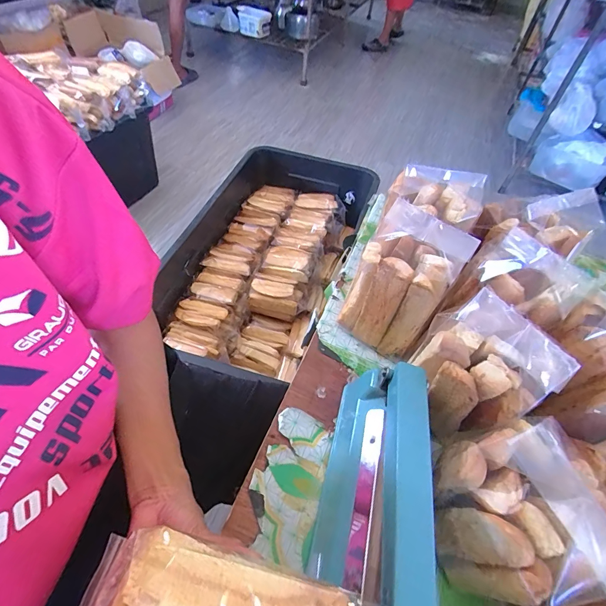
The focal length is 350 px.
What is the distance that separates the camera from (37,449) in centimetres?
25.8

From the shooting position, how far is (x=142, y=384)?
13.66 inches

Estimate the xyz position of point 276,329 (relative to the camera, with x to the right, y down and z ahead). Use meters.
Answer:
(-0.084, 0.082, 1.109)

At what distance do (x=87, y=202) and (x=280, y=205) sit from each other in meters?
1.130

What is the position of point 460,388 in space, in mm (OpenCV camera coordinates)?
(153, 83, 341)

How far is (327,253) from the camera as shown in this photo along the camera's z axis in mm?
1300

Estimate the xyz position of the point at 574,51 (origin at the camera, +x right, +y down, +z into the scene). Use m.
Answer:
(1.236, -1.145, 1.599)

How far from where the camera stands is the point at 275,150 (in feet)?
4.477

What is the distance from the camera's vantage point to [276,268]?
1.115 meters

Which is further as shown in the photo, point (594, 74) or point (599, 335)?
point (594, 74)

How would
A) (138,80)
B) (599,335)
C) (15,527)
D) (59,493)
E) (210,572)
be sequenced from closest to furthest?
(210,572)
(15,527)
(59,493)
(599,335)
(138,80)

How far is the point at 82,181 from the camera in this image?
22.5cm

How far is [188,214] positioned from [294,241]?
765 millimetres

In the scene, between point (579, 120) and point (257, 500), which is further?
point (579, 120)

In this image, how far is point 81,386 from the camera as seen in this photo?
269mm

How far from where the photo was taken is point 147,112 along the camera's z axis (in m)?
1.492

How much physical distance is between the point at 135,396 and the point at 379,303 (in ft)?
0.947

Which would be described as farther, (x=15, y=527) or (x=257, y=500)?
(x=257, y=500)

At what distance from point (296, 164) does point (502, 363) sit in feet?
3.960

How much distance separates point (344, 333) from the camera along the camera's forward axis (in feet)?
1.644

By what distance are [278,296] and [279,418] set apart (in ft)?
2.152

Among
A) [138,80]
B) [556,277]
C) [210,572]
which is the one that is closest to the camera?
[210,572]

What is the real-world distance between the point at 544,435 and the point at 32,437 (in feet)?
1.211
